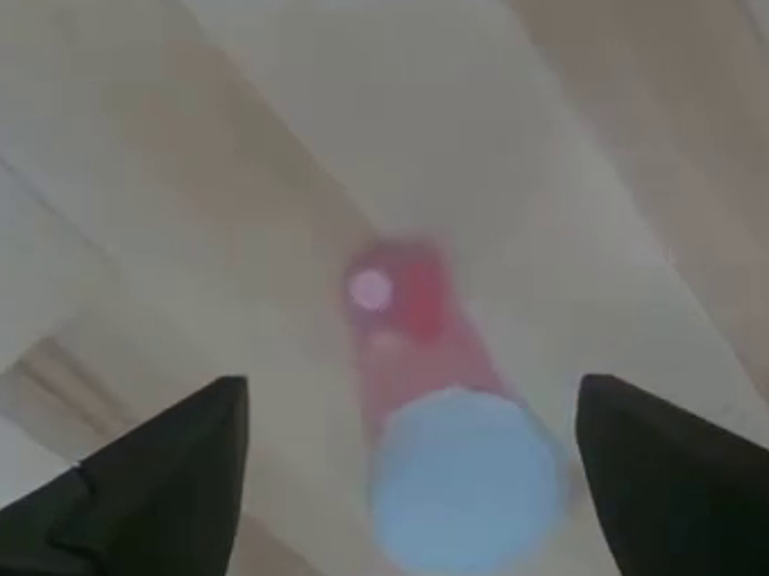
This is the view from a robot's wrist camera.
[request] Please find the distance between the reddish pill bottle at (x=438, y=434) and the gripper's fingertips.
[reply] 1.2 cm in a straight line.
